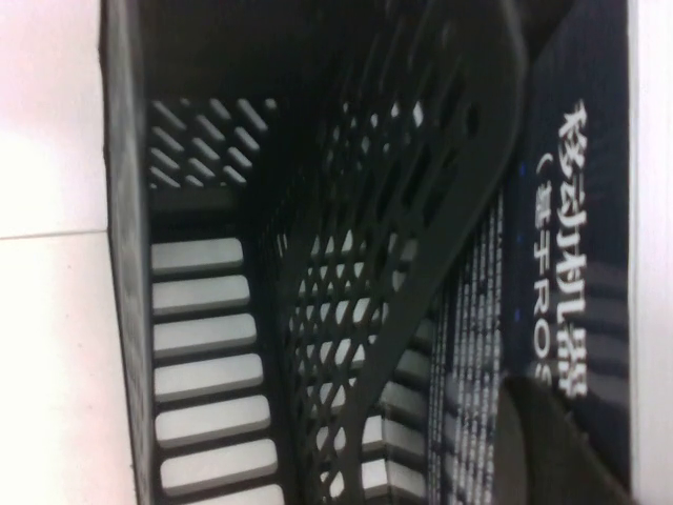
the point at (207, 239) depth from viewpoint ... 38.6 centimeters
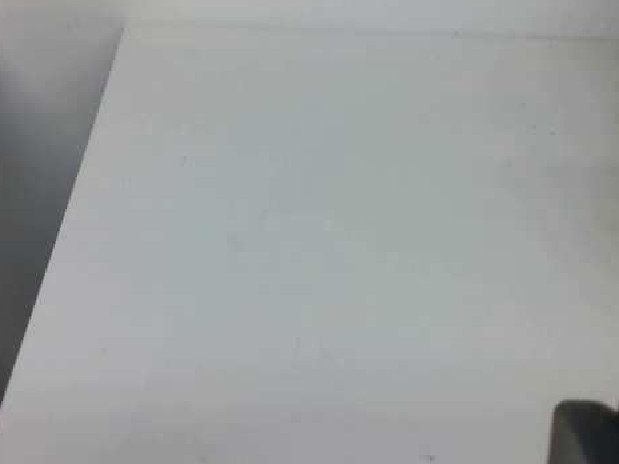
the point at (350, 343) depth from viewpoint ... 35.1 centimeters
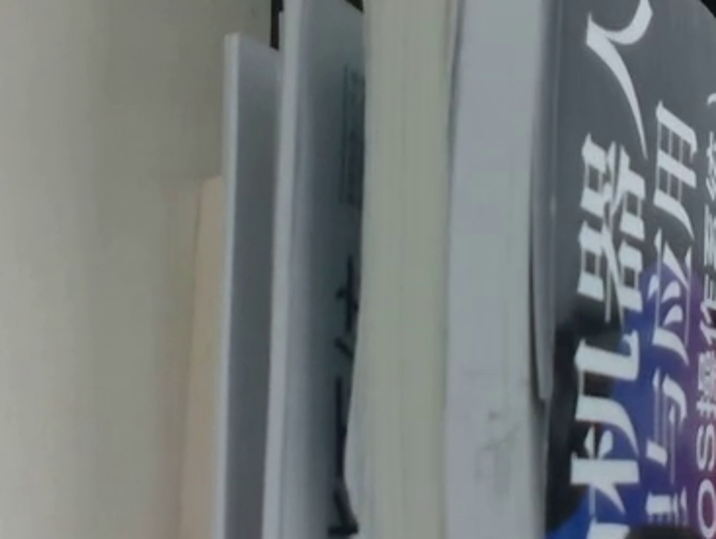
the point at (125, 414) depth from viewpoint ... 26.1 centimeters
